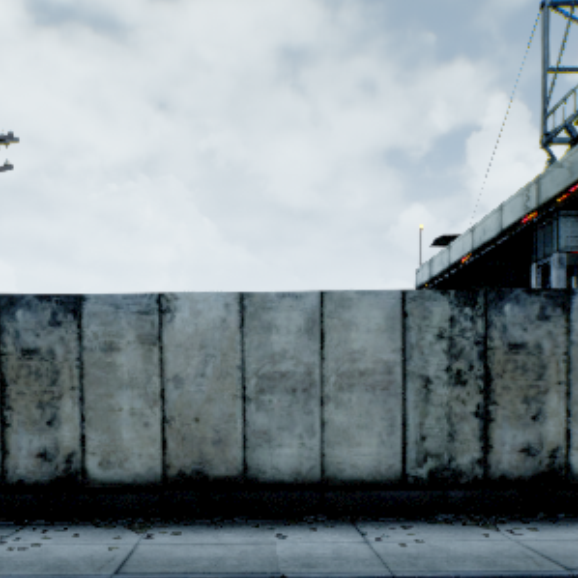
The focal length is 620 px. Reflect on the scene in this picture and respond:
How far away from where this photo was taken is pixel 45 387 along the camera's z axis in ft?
29.6

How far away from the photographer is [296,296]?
9476mm

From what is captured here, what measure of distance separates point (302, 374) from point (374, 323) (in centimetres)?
131

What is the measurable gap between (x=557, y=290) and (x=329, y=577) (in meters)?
5.91

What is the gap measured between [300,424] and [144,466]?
2.46 m

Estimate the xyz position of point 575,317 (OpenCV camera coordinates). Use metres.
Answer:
(4.26, 0.53, 9.67)

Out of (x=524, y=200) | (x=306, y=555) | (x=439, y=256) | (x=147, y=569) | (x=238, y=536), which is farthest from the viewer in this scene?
(x=439, y=256)

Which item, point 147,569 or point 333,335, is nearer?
point 147,569

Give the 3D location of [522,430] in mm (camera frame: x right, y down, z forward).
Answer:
(3517, 2177, 9324)

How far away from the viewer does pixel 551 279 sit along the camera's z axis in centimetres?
1515

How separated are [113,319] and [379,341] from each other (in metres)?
4.02

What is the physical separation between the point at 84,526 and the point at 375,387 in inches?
188

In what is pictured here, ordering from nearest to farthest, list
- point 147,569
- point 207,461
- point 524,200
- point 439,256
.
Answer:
1. point 147,569
2. point 207,461
3. point 524,200
4. point 439,256

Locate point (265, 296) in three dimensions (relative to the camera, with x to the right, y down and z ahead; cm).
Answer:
(-36, 19, 945)

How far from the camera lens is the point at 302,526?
8345 mm

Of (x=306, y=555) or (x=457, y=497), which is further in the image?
(x=457, y=497)

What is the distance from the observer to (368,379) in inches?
367

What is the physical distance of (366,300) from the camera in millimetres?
9531

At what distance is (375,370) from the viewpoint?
9.35 m

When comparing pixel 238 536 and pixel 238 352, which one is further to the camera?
pixel 238 352

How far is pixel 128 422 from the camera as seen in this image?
29.5 ft

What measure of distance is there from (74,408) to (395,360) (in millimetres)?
4895

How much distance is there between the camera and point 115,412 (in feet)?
29.6
